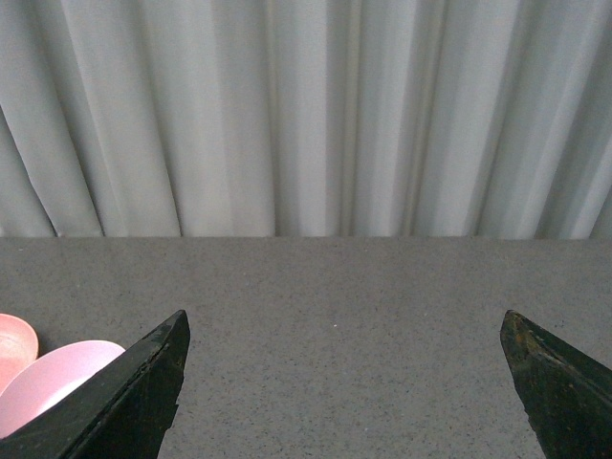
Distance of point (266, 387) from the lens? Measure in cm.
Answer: Approximately 42.0 cm.
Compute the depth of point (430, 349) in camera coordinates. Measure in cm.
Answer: About 46.4 cm.
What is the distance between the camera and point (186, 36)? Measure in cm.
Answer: 53.7 cm.
